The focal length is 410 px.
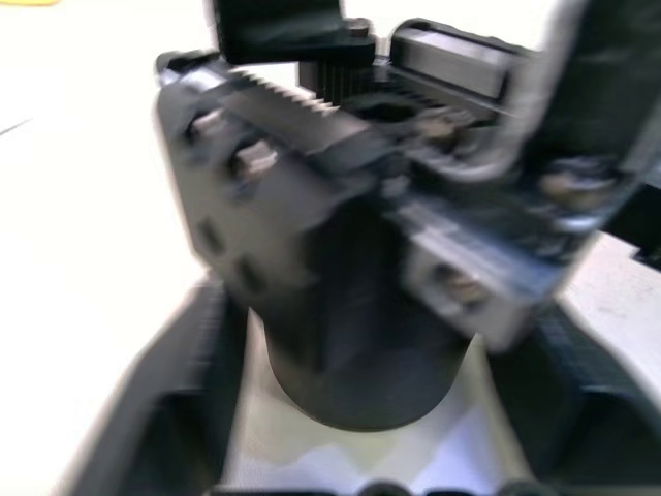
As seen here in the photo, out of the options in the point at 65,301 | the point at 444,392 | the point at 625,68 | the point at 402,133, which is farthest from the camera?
the point at 65,301

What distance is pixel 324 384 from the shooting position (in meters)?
0.075

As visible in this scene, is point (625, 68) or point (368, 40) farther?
point (368, 40)

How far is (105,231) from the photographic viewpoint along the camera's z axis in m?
0.134

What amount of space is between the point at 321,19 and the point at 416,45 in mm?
16

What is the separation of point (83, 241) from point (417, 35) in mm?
118

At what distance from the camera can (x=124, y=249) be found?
0.127 m

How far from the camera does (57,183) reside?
0.158 meters

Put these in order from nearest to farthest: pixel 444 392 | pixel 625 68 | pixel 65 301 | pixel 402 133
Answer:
pixel 625 68 < pixel 402 133 < pixel 444 392 < pixel 65 301

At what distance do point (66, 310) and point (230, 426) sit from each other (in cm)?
6.8

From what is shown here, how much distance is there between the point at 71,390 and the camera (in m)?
0.093

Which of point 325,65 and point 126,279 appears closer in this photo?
point 325,65

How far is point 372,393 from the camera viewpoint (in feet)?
0.245

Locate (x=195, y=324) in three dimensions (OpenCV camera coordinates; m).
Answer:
(-0.022, 0.013, 0.067)

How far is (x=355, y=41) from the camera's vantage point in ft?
0.221

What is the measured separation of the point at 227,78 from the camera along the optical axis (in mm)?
63

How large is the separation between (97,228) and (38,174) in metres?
0.055

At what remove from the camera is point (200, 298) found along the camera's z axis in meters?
0.072

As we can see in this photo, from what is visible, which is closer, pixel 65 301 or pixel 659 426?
pixel 659 426

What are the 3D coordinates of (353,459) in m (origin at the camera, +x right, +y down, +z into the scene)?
(0.005, 0.043, 0.083)

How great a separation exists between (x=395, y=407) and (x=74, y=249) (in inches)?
4.34

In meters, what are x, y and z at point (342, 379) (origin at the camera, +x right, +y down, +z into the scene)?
(0.002, 0.023, 0.073)

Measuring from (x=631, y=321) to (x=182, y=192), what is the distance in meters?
0.114
